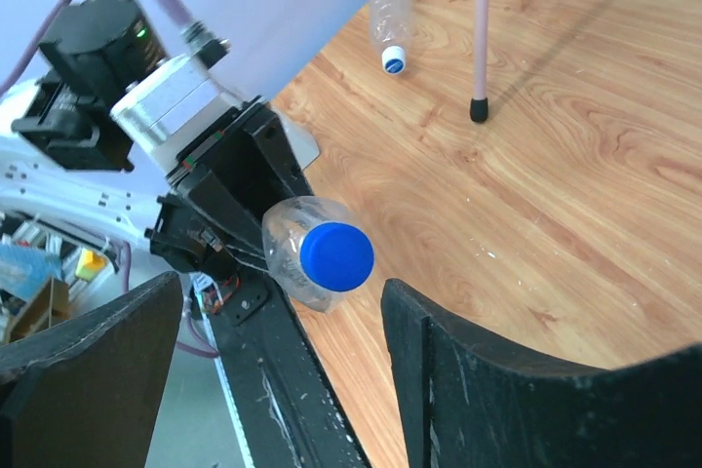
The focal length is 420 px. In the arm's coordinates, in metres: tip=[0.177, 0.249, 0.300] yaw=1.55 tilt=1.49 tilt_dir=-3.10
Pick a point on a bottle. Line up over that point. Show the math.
Bottle: at (317, 244)
Going straight down, the gripper lands at: (492, 412)
Gap right in the picture ~ 0.002 m
Gap up in the picture ~ 0.025 m
Picture right, in the arm's axes = (cos(yaw), sin(yaw)) = (cos(1.55), sin(1.55)) = (0.021, 1.000)
Picture up, in the arm's axes = (-sin(yaw), cos(yaw)) = (-1.000, 0.021)
Move = gap right * picture right + gap up * picture up = 0.002 * (0.021, 1.000) + 0.025 * (-1.000, 0.021) = (-0.025, 0.003) m
New position = tip + move = (0.177, 0.249) + (-0.025, 0.003) = (0.152, 0.252) m
Distance to move = sqrt((-0.025)**2 + 0.003**2) = 0.025 m
Already lined up (within 0.02 m)? 0.025 >= 0.02, so no
